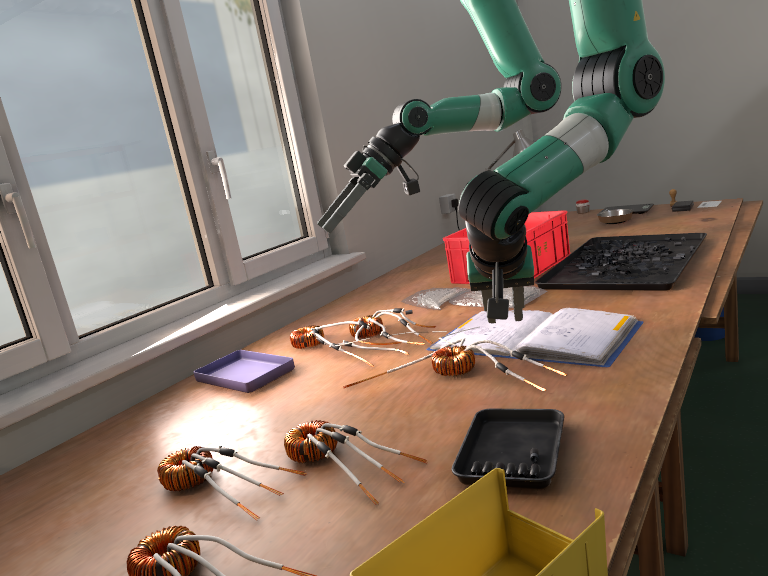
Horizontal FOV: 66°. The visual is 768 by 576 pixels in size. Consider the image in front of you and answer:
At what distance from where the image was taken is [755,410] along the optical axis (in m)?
2.336

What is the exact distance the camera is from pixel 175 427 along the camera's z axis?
4.372 ft

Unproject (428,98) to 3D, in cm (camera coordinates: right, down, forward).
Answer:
(21.4, -91.2, 285.1)

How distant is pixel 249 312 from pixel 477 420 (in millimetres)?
967

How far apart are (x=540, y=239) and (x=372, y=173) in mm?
1135

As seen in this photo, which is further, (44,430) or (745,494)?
(745,494)

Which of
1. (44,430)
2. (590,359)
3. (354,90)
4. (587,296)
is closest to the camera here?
(590,359)

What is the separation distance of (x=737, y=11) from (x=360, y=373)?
3121 mm

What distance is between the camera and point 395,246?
8.564ft

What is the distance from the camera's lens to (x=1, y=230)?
138.1cm

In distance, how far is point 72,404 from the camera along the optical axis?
1442 mm

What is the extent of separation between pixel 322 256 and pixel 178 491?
1.370m

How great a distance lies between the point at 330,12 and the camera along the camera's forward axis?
2.250 m

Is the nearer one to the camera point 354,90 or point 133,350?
point 133,350

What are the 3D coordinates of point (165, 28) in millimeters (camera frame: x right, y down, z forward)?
(-648, -770, 1757)

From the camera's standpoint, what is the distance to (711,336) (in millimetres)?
3009

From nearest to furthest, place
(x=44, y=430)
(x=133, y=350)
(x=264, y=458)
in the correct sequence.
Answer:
(x=264, y=458), (x=44, y=430), (x=133, y=350)

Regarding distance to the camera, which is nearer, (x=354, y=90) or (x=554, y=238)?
(x=554, y=238)

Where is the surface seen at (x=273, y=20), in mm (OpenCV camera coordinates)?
(-390, -945, 2091)

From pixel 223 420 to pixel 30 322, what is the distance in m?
0.560

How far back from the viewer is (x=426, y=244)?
2.830m

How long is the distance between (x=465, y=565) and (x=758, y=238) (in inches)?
137.83

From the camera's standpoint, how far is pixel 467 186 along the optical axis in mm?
647
